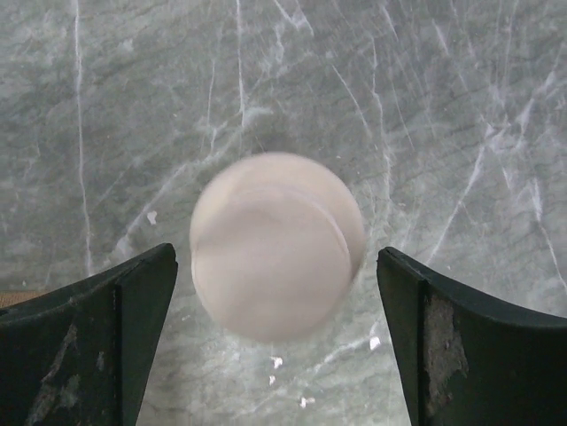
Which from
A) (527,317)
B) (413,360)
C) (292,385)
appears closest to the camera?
(527,317)

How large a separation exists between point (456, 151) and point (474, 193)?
3.4cm

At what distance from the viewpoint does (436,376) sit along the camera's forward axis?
0.090 m

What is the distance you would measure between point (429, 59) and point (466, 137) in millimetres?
61

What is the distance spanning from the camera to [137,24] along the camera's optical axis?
9.41 inches

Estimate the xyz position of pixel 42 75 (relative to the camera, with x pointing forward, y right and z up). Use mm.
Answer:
(244, -176, 95)

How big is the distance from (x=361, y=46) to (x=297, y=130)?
0.072m

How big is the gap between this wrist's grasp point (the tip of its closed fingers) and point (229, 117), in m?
0.135

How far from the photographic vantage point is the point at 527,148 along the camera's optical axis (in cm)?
25.0

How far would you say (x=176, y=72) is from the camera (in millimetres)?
244

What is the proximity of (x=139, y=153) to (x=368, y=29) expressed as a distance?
184 mm

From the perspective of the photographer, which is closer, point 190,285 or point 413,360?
point 413,360

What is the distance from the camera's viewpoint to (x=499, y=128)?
248mm

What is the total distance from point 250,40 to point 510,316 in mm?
231

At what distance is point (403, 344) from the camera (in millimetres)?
116

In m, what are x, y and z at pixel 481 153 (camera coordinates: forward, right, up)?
(0.250, 0.138, 0.041)

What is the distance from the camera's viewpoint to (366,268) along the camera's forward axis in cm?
26.2

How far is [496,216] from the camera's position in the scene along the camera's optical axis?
0.842ft

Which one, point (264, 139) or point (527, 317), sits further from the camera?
point (264, 139)

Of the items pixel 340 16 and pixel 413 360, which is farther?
pixel 340 16

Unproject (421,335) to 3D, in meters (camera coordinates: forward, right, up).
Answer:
(0.100, 0.038, -0.036)

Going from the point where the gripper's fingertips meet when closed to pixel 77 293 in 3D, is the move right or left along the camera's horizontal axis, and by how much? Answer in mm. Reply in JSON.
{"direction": "left", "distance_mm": 54}

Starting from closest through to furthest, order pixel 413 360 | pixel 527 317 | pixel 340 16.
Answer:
pixel 527 317 → pixel 413 360 → pixel 340 16

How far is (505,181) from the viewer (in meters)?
0.253

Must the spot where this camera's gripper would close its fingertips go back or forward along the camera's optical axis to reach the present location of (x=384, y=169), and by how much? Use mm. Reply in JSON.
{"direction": "forward", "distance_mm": 103}

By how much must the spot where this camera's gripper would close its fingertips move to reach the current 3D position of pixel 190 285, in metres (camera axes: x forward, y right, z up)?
(0.116, -0.073, -0.040)

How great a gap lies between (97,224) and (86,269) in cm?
3.6
